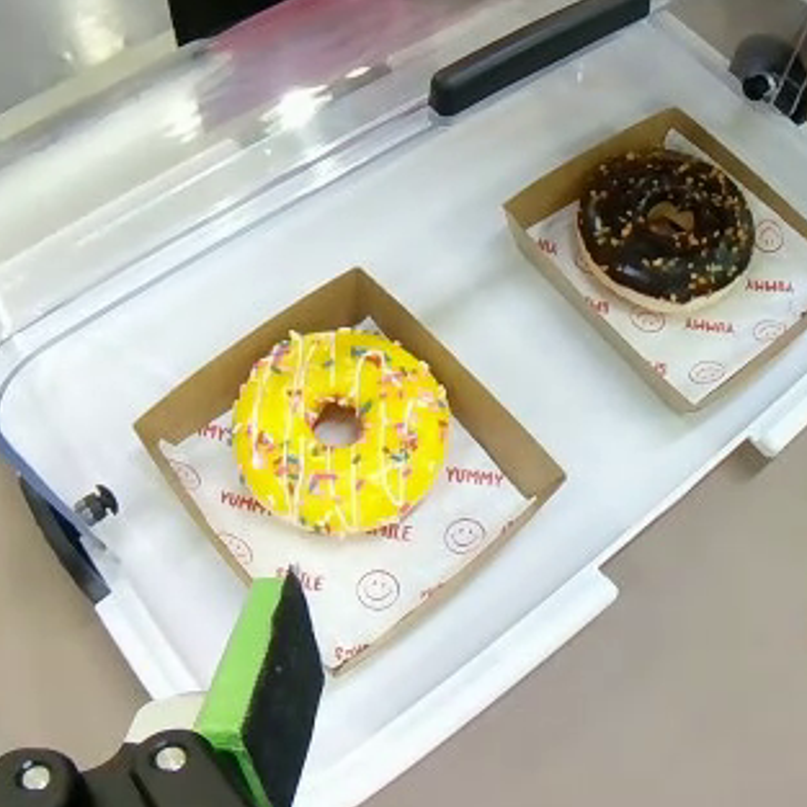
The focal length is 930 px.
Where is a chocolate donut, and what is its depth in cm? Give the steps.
Pixel: (663, 225)
Edges: (586, 190), (743, 268)
Size in the image = √((743 - 586)² + (268 - 190)²) = 175 px
Actual size ≈ 9.0 cm
Depth = focal length × actual size / size in the image = 930 × 9.0 / 175 = 47.8 cm
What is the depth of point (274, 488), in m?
0.377
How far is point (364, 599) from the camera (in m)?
0.380
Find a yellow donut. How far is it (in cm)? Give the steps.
Pixel: (320, 486)
Edges: (233, 430), (447, 430)
Size in the image = 447 - 233 = 214 px
Actual size ≈ 9.3 cm
Depth = focal length × actual size / size in the image = 930 × 9.3 / 214 = 40.4 cm
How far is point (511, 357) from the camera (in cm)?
45.3
